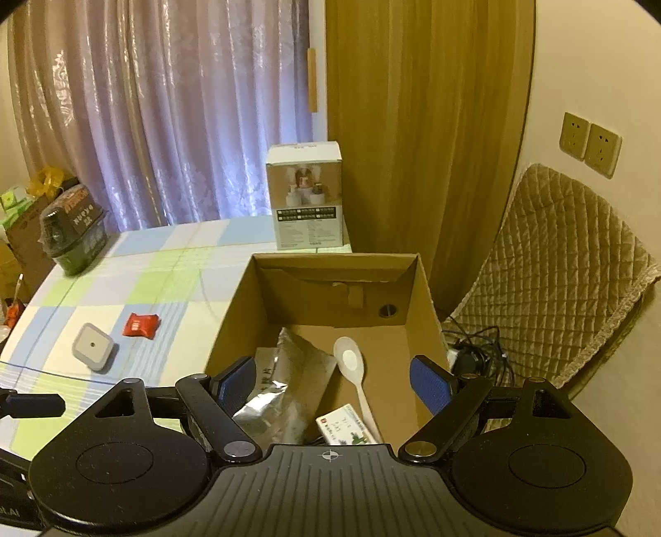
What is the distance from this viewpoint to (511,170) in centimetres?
68.6

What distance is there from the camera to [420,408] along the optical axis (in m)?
0.34

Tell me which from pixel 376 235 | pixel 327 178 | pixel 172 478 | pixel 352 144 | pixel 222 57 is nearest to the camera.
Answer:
pixel 172 478

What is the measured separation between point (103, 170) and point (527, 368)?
6.482ft

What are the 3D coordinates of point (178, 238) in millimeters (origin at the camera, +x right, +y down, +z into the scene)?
(-356, -115, 672)

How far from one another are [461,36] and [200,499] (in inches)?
30.74

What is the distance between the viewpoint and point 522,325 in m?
0.61

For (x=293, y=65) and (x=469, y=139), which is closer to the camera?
(x=469, y=139)

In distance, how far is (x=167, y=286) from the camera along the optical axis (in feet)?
1.79

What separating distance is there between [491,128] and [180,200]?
58.74 inches

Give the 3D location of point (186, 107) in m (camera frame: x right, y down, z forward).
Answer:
(-0.683, -0.866, 1.208)

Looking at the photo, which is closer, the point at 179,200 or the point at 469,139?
the point at 469,139

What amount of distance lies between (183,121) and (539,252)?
5.052ft

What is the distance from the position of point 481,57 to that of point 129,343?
912 millimetres

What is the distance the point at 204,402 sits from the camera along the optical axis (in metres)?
0.08

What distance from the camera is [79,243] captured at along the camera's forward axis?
1.810 ft

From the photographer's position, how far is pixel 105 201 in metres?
1.40

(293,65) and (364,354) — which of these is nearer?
(364,354)

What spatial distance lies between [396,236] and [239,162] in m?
1.02

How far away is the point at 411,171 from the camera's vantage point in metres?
0.68

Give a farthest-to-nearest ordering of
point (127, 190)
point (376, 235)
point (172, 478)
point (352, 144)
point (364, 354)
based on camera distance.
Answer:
point (127, 190)
point (376, 235)
point (352, 144)
point (364, 354)
point (172, 478)

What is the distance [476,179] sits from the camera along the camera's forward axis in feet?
2.31

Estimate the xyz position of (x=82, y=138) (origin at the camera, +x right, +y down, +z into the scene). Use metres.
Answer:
(-1.330, -0.804, 1.143)
